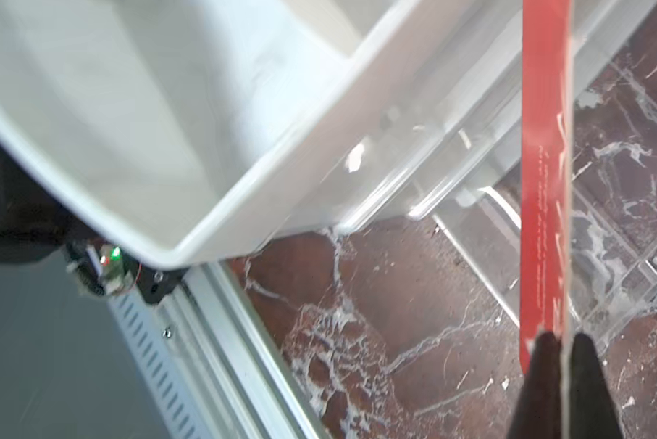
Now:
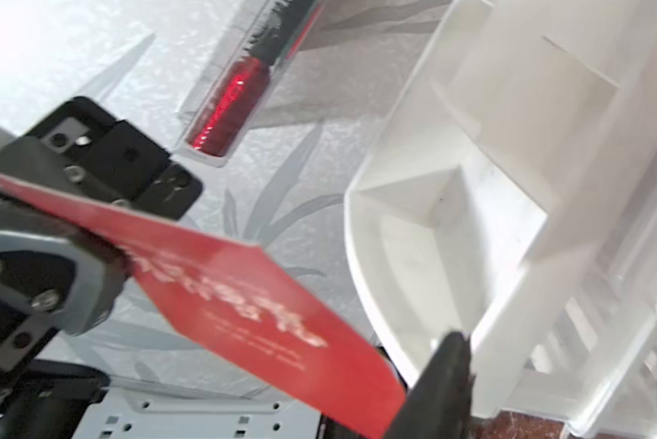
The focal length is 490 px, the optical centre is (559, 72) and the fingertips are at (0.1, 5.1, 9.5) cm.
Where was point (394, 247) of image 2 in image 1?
[46, 40]
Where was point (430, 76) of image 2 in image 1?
out of view
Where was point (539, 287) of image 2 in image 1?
[325, 140]
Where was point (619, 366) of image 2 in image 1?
[399, 175]
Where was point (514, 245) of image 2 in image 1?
[274, 67]
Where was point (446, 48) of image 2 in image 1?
out of view
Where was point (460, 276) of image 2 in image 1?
[179, 78]
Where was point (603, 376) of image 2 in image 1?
[379, 183]
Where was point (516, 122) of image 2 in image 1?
out of view
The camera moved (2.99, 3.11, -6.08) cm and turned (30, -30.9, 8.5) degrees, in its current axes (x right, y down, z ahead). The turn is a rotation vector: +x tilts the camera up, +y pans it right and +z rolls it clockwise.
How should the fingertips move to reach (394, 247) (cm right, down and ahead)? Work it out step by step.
Same point in image 1: (46, 40)
Lens distortion: small, but non-square pixels can throw off triangulation
Depth ~ 30.7 cm
Right of the camera ~ -10.3 cm
Down from the camera ~ 10.2 cm
Offset = (right, down, depth) - fingertips = (-10.3, 10.2, 30.7) - (0.1, 5.1, 9.5) = (-10.4, 5.1, 21.2) cm
Is that point where the fingertips would close? no
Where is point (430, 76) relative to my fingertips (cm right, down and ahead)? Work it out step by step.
Same point in image 1: out of view, so can't triangulate
Depth ~ 33.9 cm
Right of the camera = (x - centre x) * depth / focal length = (430 - 559) * 33.9 / 490 = -8.9 cm
Down from the camera = (y - centre y) * depth / focal length = (76 - 72) * 33.9 / 490 = 0.3 cm
Offset = (right, down, depth) - fingertips = (-8.9, 0.3, 33.9) - (0.1, 5.1, 9.5) = (-9.0, -4.8, 24.4) cm
Is that point where the fingertips would close? no
